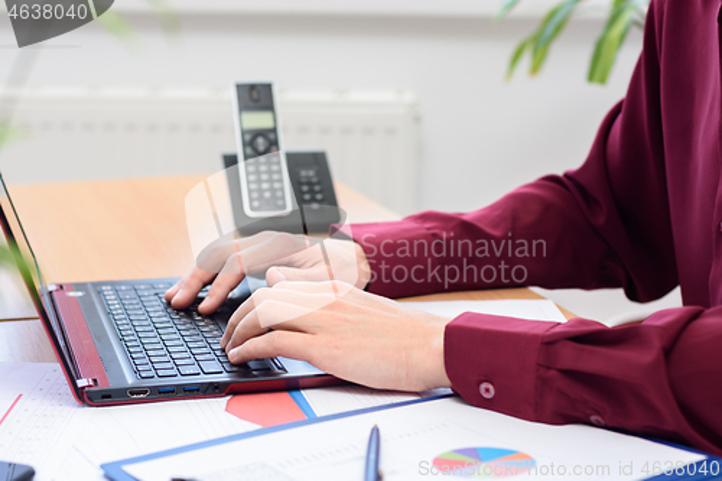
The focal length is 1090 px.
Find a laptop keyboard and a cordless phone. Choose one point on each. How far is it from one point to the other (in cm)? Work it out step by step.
Laptop keyboard: at (169, 335), depth ~ 87.3 cm
Cordless phone: at (260, 152), depth ~ 130.5 cm
Gap across the image ~ 18.5 cm
Depth gap = 130.5 - 87.3 = 43.2 cm
Straight-line distance = sqrt(gap across the image**2 + depth gap**2) = sqrt(18.5**2 + 43.2**2) = 47.0 cm
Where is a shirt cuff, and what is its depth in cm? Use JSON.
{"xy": [496, 361], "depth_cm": 78.0}
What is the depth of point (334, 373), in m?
0.801
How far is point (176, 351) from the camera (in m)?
0.838
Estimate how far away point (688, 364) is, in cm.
74.2
